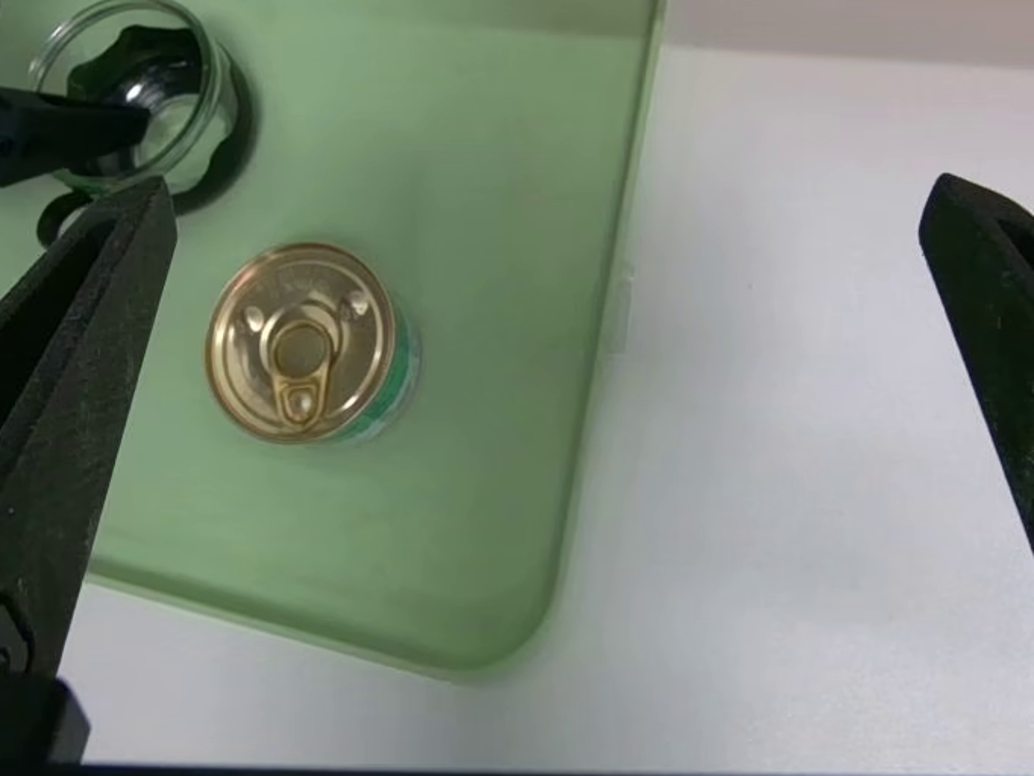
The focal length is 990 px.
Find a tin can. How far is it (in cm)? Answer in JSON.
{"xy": [313, 340], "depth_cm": 31.9}
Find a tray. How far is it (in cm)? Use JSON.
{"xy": [434, 37], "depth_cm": 38.2}
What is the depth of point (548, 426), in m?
0.326
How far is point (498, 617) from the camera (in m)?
0.312
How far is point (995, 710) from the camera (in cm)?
27.4
